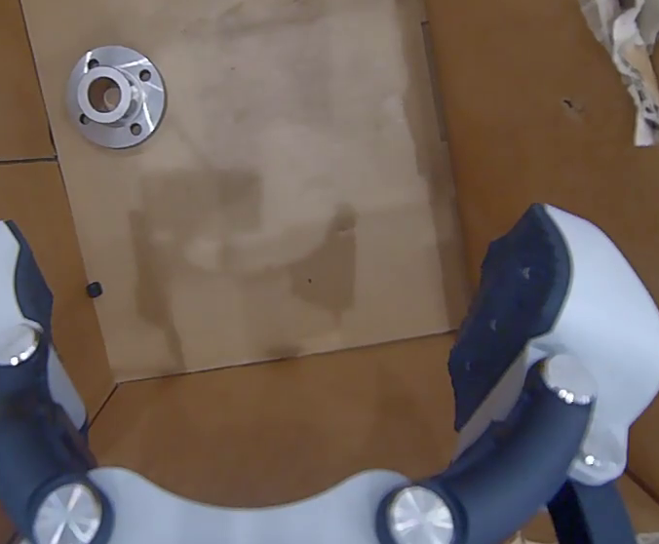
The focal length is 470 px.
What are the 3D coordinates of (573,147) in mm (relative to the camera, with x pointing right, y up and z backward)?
(76, 39, -154)

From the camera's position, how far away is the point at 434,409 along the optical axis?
0.226 m

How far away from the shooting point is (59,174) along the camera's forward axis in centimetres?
24.4

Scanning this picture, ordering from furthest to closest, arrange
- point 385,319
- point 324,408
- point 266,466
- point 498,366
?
1. point 385,319
2. point 324,408
3. point 266,466
4. point 498,366

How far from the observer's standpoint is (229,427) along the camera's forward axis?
0.231 meters

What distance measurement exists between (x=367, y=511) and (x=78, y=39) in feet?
0.877

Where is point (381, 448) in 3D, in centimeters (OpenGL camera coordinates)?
(1.9, -7.3, -20.8)

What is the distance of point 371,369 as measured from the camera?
26.5cm

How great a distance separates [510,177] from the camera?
0.667 ft

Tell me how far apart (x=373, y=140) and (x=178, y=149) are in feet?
0.358

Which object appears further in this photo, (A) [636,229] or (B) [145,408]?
(B) [145,408]

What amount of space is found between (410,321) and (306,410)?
85 millimetres

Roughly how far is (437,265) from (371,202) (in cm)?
5.3

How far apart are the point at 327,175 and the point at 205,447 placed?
150 mm

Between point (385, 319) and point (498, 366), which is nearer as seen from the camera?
point (498, 366)

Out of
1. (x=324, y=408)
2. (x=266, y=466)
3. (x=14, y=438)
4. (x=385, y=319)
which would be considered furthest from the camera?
(x=385, y=319)

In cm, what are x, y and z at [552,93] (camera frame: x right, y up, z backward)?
(7.2, 5.8, -15.7)

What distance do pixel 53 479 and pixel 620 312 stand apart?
88 mm

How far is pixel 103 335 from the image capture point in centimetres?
27.2

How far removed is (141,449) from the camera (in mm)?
223

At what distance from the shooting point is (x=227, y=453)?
0.214 meters

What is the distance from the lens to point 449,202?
10.66 inches

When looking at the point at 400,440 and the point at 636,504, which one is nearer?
the point at 636,504
